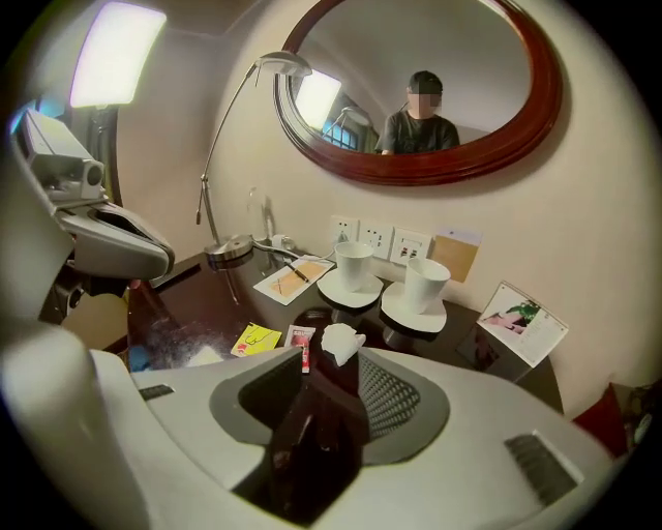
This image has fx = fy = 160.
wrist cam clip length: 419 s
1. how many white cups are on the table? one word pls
Two
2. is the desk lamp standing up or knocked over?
standing upright
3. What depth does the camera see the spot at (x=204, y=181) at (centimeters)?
40.5
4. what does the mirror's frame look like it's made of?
reddish-brown wood
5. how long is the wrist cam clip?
The wrist cam clip is 419 s long.
